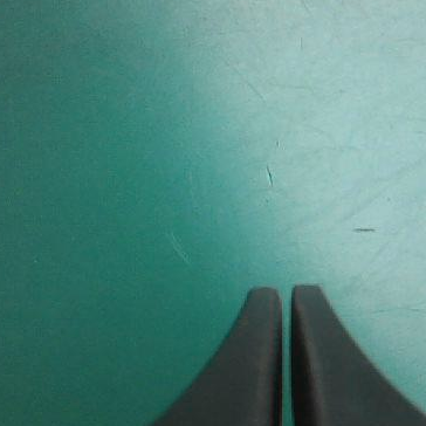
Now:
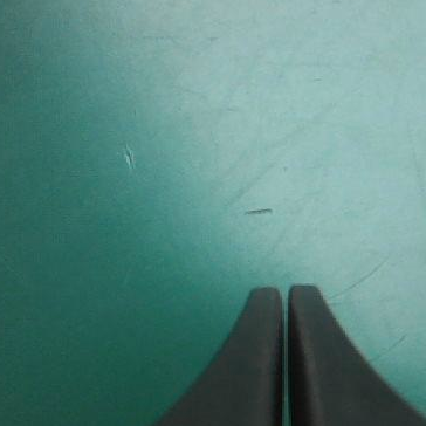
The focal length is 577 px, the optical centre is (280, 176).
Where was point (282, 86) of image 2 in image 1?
[393, 134]
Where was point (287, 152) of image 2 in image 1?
[391, 187]
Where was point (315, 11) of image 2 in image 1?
[425, 77]
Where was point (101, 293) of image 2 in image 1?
[240, 276]
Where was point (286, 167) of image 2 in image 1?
[389, 198]
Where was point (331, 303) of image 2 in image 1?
[415, 309]
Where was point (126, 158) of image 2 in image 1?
[268, 177]
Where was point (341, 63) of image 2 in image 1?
out of view
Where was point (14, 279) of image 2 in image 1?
[179, 257]
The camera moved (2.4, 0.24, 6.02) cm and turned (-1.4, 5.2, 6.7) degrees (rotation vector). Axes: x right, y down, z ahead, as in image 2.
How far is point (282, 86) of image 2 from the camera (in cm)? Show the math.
Same point in image 1: (393, 134)
Lens distortion: small
With the camera's turn undone = (393, 134) rotated by (1.4, -5.2, -6.7) degrees = (333, 111)
Disparity in x = 333 - 282 = 51 px
Pixels from centre = 333 - 280 = 53 px
Depth = (focal length × move right - pixels from centre × move ahead) / disparity = (577 × 2.4 - 53 × 6.02) / 51 = (1384.8 - 319.06) / 51 = 1065.74 / 51 = 20.9 cm
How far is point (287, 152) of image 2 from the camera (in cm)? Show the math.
Same point in image 1: (391, 187)
Lens distortion: small
With the camera's turn undone = (391, 187) rotated by (1.4, -5.2, -6.7) degrees = (337, 163)
Disparity in x = 337 - 287 = 50 px
Pixels from centre = 337 - 280 = 57 px
Depth = (focal length × move right - pixels from centre × move ahead) / disparity = (577 × 2.4 - 57 × 6.02) / 50 = (1384.8 - 343.14) / 50 = 1041.66 / 50 = 20.8 cm
